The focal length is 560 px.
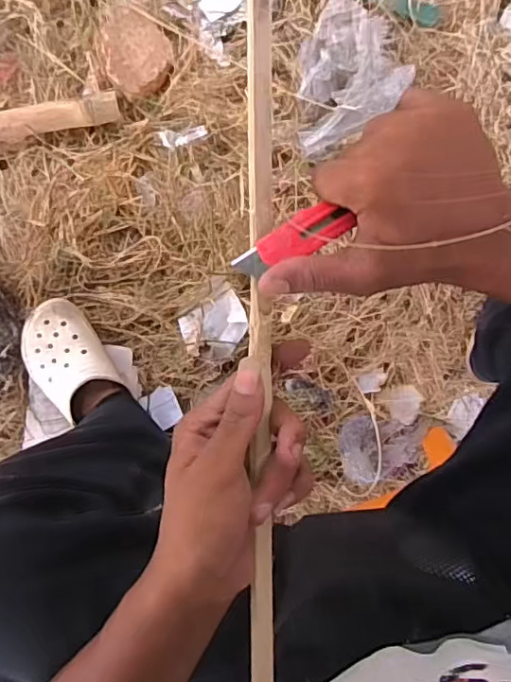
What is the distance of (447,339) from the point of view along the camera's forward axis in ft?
2.63

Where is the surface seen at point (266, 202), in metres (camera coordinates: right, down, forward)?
(0.006, -0.076, 0.308)

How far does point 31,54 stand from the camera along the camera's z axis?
822 millimetres

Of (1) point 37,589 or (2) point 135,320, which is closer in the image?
(1) point 37,589

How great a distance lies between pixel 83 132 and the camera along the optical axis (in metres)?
0.81

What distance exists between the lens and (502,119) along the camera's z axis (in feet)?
2.49

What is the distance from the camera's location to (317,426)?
80.0cm

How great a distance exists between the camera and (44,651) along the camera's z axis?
0.39 meters

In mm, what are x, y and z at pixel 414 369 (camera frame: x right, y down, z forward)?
(230, 41, 806)

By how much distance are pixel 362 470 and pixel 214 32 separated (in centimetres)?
66.6

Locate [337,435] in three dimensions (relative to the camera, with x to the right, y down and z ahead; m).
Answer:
(0.118, 0.136, 0.800)

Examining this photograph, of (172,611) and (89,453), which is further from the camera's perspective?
(89,453)

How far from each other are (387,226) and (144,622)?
0.25m

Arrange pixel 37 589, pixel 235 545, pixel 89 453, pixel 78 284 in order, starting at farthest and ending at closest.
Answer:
pixel 78 284 > pixel 89 453 > pixel 37 589 > pixel 235 545

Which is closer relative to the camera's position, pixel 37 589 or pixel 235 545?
pixel 235 545

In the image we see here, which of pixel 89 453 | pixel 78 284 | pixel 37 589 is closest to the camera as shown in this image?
pixel 37 589

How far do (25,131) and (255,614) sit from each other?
73.2 cm

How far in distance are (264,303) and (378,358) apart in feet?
1.74

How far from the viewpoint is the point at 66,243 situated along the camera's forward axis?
31.83 inches

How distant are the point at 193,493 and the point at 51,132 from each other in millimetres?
705

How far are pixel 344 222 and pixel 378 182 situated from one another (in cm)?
3.1

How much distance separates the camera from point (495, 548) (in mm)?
480

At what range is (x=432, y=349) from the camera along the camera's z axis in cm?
80.2
